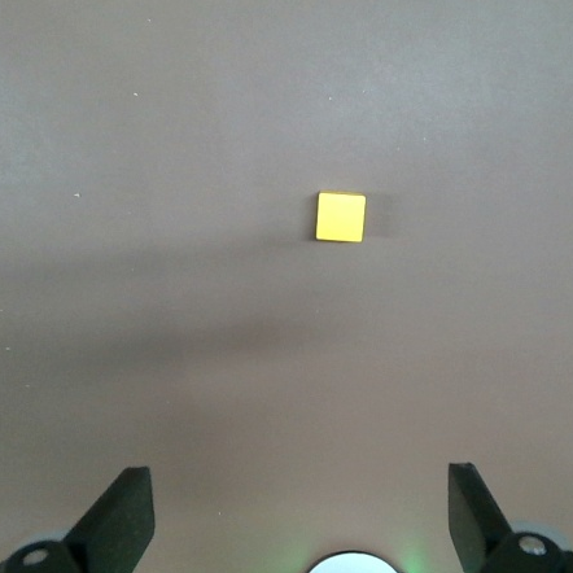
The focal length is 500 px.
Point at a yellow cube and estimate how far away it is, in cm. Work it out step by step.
Location: (340, 218)
Opposite edges: (339, 242), (342, 193)
Span in the image = √((342 - 339)² + (242 - 193)²) = 49 px
Real span ≈ 5.2 cm
Depth = focal length × real span / span in the image = 500 × 5.2 / 49 = 53.1 cm
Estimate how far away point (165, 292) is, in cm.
60.0
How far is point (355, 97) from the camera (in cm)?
54.6
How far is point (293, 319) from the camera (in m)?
0.61
